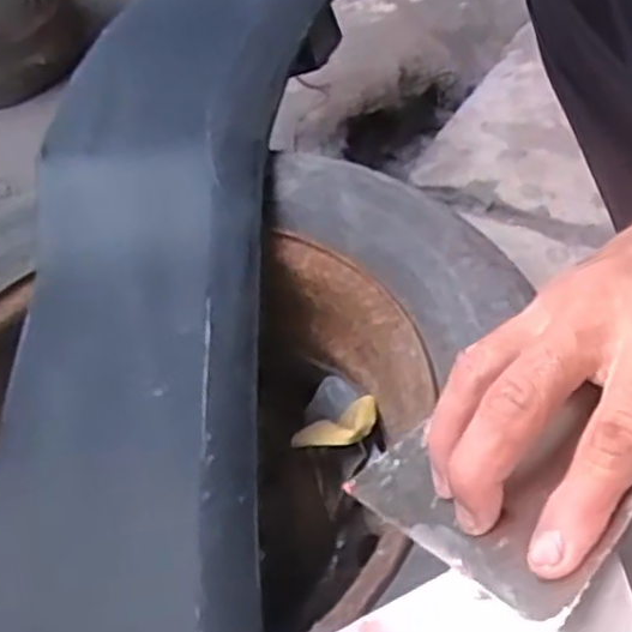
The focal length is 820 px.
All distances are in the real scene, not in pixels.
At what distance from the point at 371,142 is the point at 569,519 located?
3.005ft

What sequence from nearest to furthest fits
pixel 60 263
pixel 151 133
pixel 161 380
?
pixel 161 380 → pixel 60 263 → pixel 151 133

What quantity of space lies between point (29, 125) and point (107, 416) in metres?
0.683

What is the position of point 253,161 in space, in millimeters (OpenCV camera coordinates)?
(-45, -115, 664)

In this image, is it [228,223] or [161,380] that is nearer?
[161,380]

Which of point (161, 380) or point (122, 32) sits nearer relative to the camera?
point (161, 380)

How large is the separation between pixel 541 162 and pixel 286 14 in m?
0.297

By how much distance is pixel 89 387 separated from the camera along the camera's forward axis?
530 mm

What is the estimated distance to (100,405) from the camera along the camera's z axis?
521 mm

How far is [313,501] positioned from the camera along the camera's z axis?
652 millimetres

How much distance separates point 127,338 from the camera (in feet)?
1.840

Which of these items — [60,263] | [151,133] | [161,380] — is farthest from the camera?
[151,133]

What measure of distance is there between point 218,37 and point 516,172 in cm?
33.2

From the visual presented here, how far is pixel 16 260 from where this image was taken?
689mm

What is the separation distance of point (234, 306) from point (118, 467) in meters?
0.155

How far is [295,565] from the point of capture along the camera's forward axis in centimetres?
62.6

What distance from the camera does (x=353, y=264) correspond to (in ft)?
2.054

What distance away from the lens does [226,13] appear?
0.787 meters

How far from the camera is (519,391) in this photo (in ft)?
0.870

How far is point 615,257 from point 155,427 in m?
0.317

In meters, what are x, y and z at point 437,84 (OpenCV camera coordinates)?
(0.163, -0.295, 1.117)

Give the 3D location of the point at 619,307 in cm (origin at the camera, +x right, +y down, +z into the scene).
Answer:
(10.2, -0.2, 27.0)

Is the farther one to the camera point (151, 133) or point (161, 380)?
point (151, 133)
